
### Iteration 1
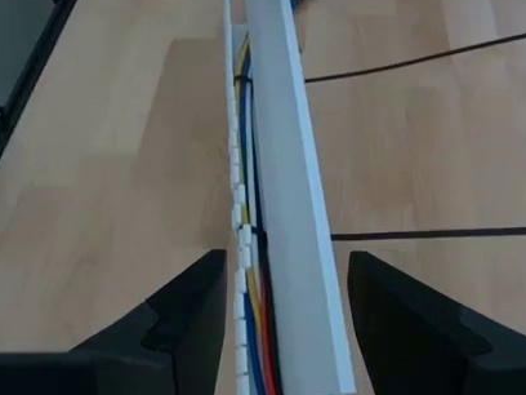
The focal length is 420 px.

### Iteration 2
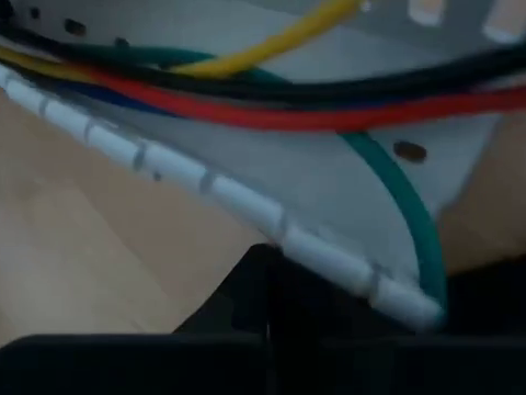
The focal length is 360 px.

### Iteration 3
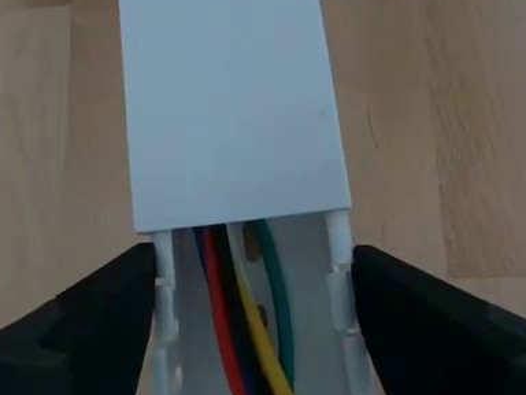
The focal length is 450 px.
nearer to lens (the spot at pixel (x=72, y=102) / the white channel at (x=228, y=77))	the white channel at (x=228, y=77)
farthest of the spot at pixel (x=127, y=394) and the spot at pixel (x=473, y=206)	the spot at pixel (x=473, y=206)
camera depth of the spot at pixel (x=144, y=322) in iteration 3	3.6 in
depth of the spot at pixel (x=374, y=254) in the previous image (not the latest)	3.7 in
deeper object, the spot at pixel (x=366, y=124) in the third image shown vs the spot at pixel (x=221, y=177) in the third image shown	the spot at pixel (x=366, y=124) in the third image shown
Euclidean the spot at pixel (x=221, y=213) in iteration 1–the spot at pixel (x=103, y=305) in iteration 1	4.0 in
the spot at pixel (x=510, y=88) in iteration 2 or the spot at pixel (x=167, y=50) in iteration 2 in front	the spot at pixel (x=510, y=88) in iteration 2
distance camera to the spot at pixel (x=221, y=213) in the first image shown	12.2 in
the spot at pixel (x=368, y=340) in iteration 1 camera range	3.6 in
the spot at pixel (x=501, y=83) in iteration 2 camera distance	3.1 in
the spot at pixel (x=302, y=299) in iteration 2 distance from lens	2.8 in
